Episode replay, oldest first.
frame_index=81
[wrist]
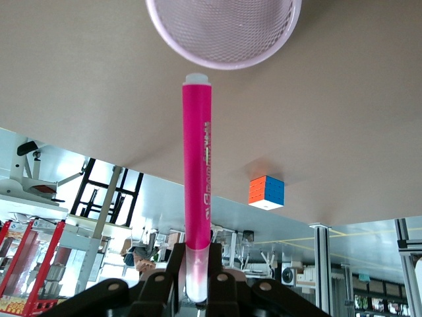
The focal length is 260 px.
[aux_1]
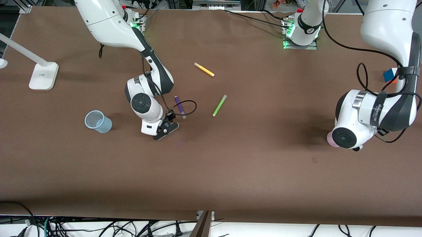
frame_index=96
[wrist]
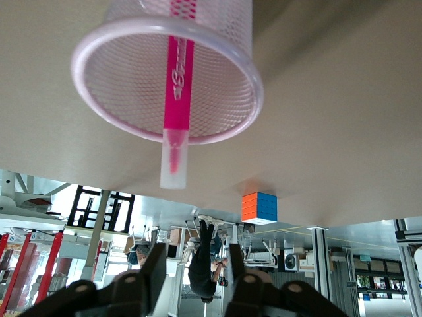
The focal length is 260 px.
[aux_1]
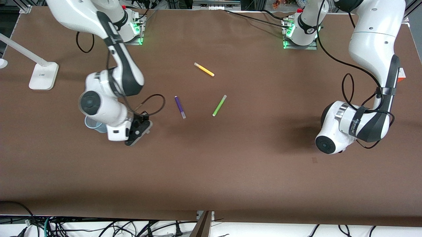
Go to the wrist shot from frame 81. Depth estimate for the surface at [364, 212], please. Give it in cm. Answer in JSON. {"estimate_cm": 73.7}
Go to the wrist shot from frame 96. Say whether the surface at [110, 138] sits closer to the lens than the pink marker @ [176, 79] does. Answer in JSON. {"estimate": false}
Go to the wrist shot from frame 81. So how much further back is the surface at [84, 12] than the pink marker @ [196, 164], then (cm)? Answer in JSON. {"estimate_cm": 13.3}
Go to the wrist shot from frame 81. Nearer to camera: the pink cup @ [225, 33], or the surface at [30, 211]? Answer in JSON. {"estimate": "pink cup @ [225, 33]"}
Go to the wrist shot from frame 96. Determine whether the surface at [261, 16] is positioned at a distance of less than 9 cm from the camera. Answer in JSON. {"estimate": false}
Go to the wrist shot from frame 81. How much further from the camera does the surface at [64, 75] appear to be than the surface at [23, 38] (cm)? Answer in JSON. {"estimate_cm": 5.2}
